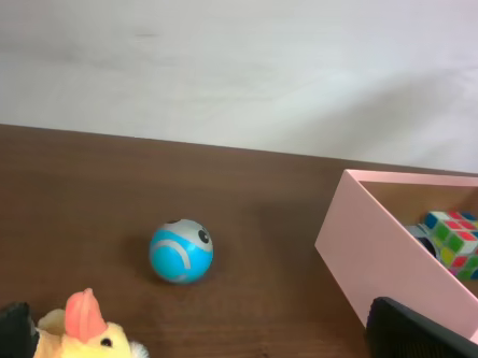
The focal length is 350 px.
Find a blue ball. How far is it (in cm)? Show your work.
Location: (180, 252)
Opposite edges: (181, 219), (181, 283)
Span in pixels = 283 - 219 = 64 px
True span ~ 5.6 cm
Distance from the camera = focal length * true span / span in pixels = 350 * 5.6 / 64 = 30.6 cm
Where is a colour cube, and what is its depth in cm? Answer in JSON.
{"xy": [469, 245], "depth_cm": 36.1}
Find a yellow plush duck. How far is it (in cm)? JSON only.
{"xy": [87, 356], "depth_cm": 20.7}
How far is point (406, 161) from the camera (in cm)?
67.4
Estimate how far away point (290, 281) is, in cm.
35.5
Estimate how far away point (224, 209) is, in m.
0.45
